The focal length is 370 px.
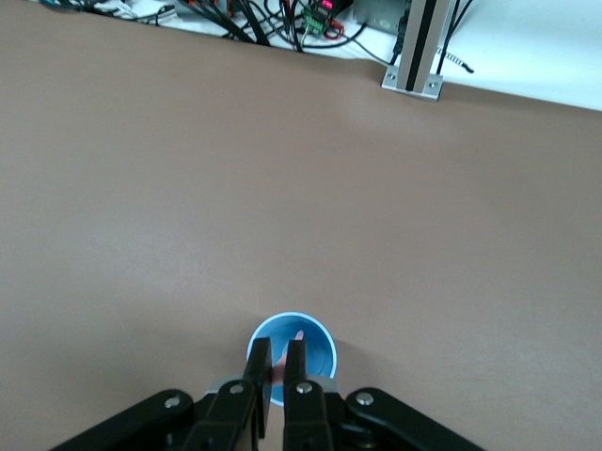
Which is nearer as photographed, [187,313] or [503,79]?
[187,313]

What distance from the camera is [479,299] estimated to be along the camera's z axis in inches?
16.24

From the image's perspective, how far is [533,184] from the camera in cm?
45.1

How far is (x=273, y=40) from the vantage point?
0.574m

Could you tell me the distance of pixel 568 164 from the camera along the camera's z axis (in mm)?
455

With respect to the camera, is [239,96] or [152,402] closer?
[152,402]

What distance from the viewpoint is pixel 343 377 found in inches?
15.68

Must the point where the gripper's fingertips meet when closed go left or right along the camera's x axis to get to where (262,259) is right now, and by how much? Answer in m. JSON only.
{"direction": "left", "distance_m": 0.039}

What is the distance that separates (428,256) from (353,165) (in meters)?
0.151

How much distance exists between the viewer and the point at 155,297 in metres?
0.449

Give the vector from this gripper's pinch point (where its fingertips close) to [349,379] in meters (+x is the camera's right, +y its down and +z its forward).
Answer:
(0.061, 0.107, 0.234)

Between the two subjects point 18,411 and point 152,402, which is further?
point 18,411

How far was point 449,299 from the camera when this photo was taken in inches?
16.37

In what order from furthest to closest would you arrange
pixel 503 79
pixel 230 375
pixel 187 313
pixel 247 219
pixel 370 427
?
pixel 503 79
pixel 247 219
pixel 187 313
pixel 230 375
pixel 370 427

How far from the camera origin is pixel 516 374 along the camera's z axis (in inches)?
15.10

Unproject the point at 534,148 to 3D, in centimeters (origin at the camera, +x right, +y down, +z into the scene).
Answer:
(30.0, -10.1, 46.7)

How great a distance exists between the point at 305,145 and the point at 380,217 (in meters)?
0.145

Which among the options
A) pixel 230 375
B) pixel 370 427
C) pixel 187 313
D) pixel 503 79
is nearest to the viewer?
pixel 370 427

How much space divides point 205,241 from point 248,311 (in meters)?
0.109

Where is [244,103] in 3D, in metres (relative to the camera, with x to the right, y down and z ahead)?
(-0.087, -0.182, 0.536)

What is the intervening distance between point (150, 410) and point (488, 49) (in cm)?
61.2

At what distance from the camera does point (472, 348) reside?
39.6 cm

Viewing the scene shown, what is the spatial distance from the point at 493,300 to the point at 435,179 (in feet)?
0.527

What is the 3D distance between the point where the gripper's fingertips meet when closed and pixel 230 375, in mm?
277

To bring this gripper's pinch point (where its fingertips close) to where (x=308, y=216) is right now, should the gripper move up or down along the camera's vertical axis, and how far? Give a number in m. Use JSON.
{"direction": "up", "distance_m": 0.073}

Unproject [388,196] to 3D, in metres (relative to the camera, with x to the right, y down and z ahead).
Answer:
(0.109, -0.038, 0.464)

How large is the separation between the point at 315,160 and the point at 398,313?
22.4 centimetres
